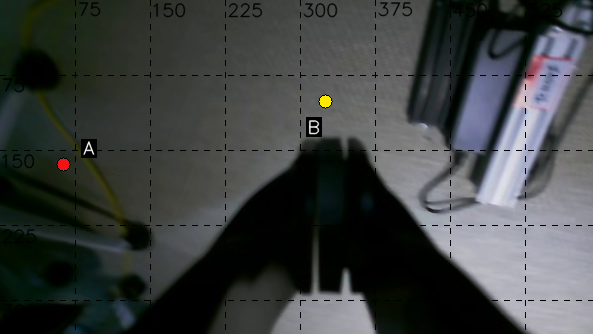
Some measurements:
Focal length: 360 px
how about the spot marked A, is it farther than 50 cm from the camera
yes

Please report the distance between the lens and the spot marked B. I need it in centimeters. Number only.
69.6

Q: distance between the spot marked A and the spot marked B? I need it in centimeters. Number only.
74.4

